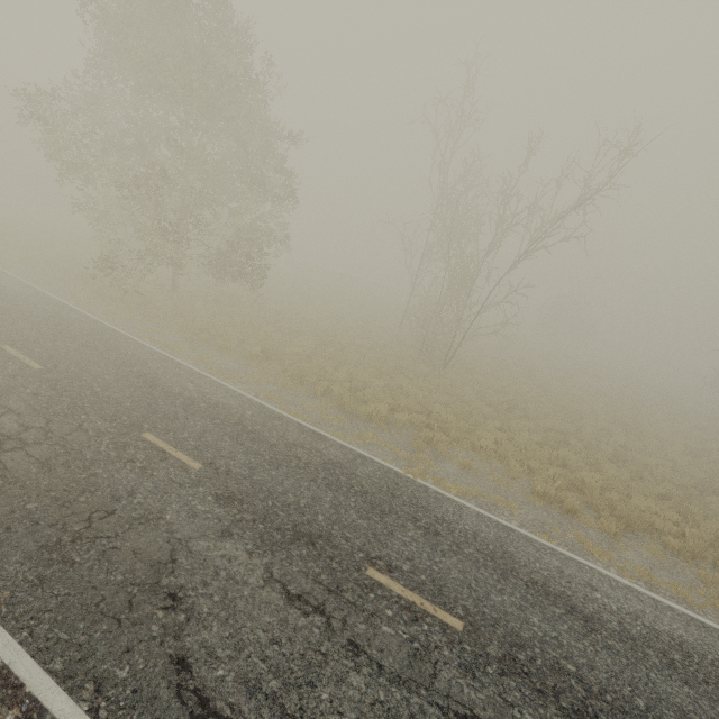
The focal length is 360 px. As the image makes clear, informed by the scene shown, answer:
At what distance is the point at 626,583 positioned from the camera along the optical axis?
26.8 feet

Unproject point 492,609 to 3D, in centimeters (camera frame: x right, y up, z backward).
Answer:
(238, -448, -644)

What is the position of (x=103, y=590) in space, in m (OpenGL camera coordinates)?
(-3.62, -3.27, -5.09)

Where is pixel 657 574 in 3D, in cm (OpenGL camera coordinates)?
(748, -540, -902)

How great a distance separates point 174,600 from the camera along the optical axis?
17.0 feet

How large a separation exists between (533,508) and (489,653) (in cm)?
547

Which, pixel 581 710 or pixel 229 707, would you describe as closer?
pixel 229 707

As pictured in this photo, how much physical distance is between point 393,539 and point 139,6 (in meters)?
20.9

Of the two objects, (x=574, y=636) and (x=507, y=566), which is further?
(x=507, y=566)

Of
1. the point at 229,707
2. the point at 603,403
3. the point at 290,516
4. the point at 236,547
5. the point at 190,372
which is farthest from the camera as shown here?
the point at 603,403

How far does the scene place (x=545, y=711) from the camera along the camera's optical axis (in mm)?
5098

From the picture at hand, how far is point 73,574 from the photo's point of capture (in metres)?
5.18

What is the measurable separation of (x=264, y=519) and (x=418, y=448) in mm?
5857

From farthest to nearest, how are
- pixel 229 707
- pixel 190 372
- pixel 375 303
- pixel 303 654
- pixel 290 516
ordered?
pixel 375 303 → pixel 190 372 → pixel 290 516 → pixel 303 654 → pixel 229 707

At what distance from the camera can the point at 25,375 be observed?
918 cm

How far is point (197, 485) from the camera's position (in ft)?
23.9

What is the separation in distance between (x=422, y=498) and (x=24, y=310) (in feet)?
49.2

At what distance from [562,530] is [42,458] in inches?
479

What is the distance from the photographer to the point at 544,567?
785 cm

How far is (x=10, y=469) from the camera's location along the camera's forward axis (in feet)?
21.4

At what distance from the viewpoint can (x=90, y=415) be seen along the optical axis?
27.7 ft

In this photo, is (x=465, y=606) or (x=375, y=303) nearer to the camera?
(x=465, y=606)
